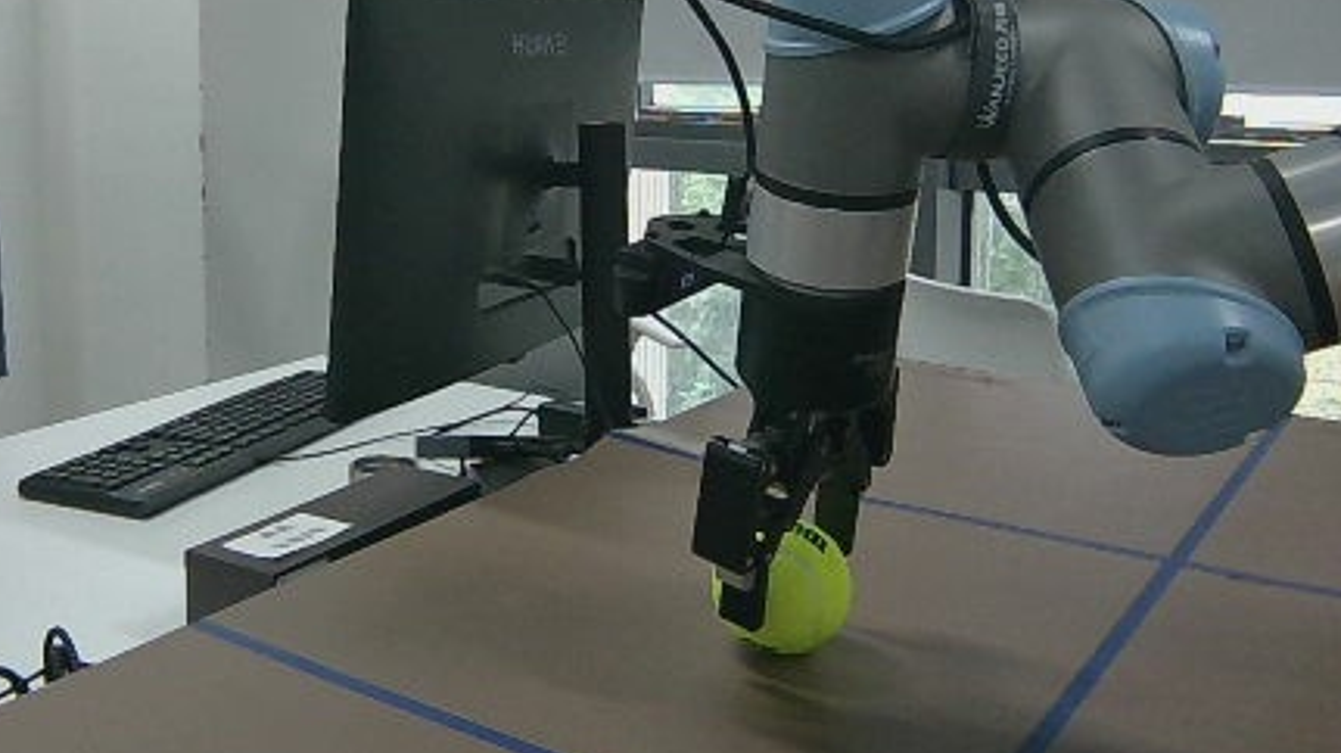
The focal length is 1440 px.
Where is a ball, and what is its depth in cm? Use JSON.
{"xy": [807, 611], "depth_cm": 69.8}
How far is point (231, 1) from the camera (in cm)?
226.8
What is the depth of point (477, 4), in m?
1.113
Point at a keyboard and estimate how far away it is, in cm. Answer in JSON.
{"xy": [178, 458], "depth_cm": 129.4}
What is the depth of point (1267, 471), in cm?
101.0
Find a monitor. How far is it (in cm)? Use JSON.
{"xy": [490, 98], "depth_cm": 114.3}
